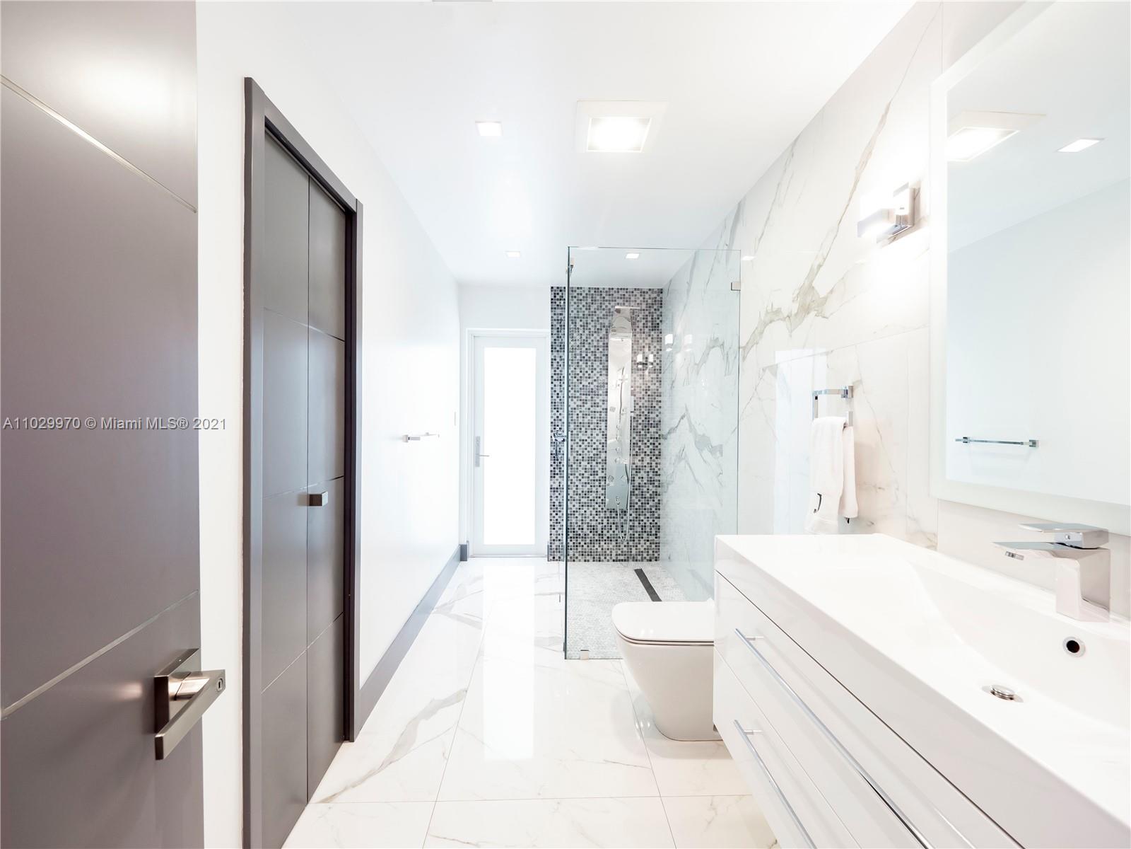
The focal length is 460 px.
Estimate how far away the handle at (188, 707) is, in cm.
53.4
